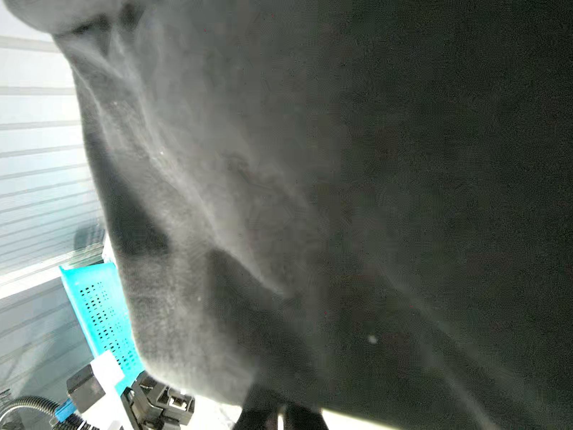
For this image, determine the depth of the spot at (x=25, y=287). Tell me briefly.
It's roughly 68.7 cm from the lens.
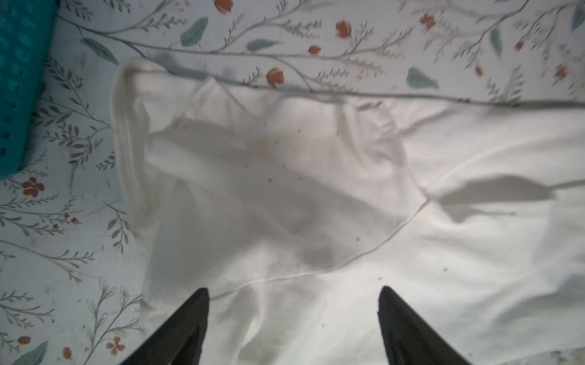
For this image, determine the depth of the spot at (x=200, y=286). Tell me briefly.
It's roughly 12.5 cm from the lens.
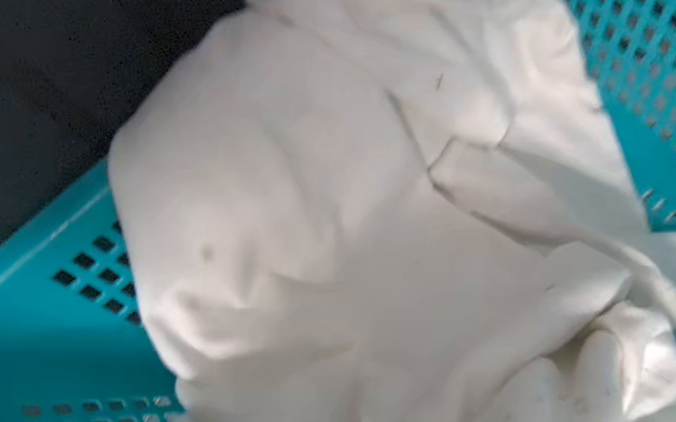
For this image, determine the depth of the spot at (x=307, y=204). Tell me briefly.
It's roughly 28.6 cm from the lens.
